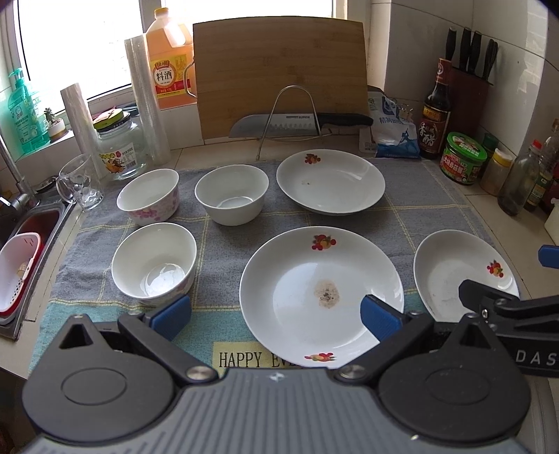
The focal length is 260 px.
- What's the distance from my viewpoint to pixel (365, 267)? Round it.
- 12 inches
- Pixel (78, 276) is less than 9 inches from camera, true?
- No
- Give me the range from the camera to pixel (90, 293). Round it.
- 12 inches
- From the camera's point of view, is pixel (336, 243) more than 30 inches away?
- No
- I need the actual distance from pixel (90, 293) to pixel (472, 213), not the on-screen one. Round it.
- 26 inches
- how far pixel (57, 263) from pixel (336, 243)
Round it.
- 18 inches
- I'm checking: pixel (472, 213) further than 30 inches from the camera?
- No
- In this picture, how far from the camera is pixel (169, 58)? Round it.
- 17 inches
